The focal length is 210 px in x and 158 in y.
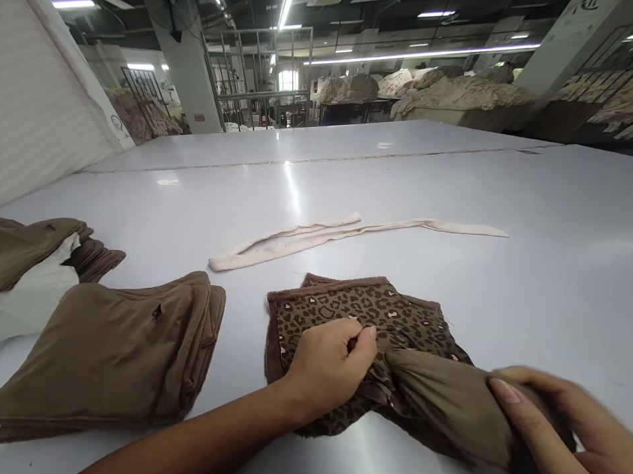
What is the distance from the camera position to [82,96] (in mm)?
832

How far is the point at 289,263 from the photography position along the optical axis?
181.5 cm

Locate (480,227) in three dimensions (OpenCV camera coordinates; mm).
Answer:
(373, -31, 594)

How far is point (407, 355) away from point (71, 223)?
555 millimetres

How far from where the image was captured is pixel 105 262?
35.2 centimetres

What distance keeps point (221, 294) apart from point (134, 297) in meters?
0.14

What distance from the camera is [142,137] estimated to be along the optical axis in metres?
2.97

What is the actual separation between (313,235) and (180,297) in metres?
0.32

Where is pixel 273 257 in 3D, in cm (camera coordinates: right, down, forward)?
(-9.4, 5.9, 44.0)

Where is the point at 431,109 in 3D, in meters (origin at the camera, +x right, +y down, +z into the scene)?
(1.744, -2.690, 3.752)

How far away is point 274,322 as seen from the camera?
311mm

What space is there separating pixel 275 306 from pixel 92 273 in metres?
0.38

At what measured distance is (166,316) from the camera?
9.65 inches

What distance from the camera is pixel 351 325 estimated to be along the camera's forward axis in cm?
22.9

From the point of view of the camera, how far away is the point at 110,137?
110.0 cm

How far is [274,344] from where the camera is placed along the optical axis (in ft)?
0.92
